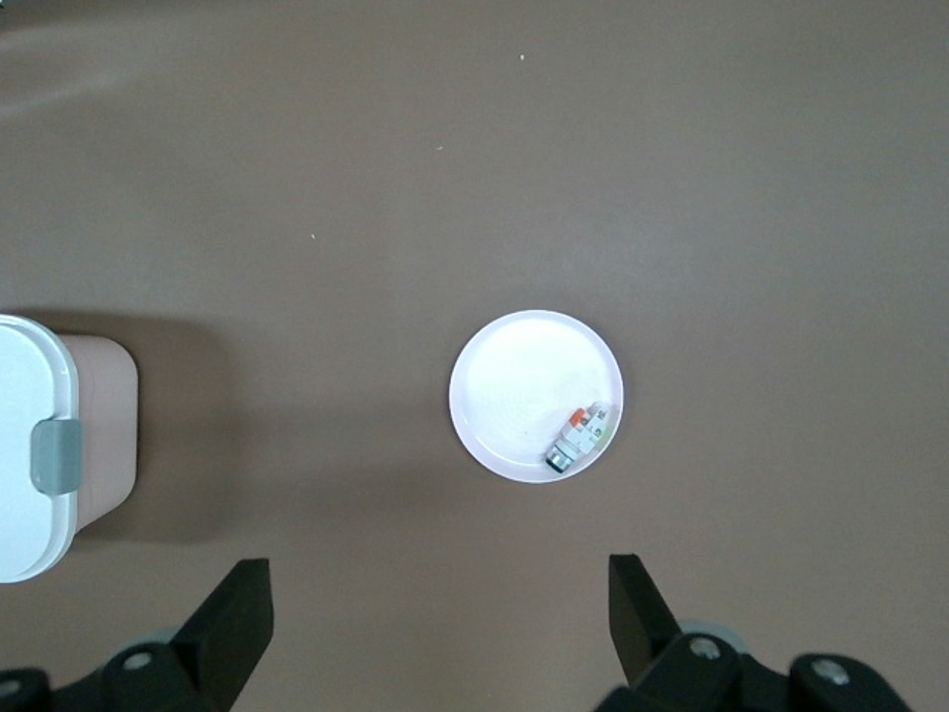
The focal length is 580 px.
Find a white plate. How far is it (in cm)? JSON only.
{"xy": [536, 367], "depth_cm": 61.7}
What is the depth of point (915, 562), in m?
0.618
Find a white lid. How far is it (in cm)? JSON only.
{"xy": [37, 370], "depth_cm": 48.5}
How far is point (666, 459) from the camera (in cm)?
62.2
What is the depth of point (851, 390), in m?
0.610
